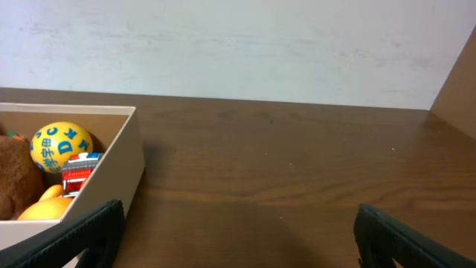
I need to center on the yellow ball at (62,140). Shift left or right? Answer: With the gripper as reference, the yellow ball at (62,140) sits to the left.
does the plush at (22,187) fall within 35 cm of gripper tips
Answer yes or no. Answer: yes
If I wanted my jaws lined up with the box at (109,122), how far would I slide sideways? Answer: I need to move sideways to line up with the box at (109,122), and the move is 17.0 cm left.
Along the gripper's forward direction, how far do the fingertips have left to the box at (109,122)? Answer: Projected onto the approach axis, the distance from the fingertips to the box at (109,122) comes to 22.5 cm.
Along the approach vector, what's the offset from the TCP to the yellow ball at (62,140)? Answer: Projected onto the approach axis, the distance from the fingertips to the yellow ball at (62,140) comes to 17.1 cm.
